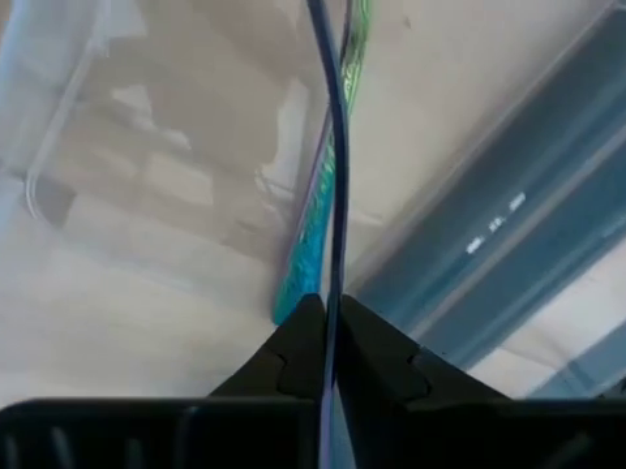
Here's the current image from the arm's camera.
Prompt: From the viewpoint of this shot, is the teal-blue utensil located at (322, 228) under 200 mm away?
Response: yes

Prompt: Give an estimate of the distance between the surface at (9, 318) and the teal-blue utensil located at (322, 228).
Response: 112 mm

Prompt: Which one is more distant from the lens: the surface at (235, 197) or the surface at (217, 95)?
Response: the surface at (235, 197)

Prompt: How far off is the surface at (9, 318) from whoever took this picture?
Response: 139 mm

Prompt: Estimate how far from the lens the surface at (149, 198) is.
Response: 127 mm

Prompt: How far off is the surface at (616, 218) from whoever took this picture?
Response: 176 mm

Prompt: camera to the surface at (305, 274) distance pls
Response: 159 mm

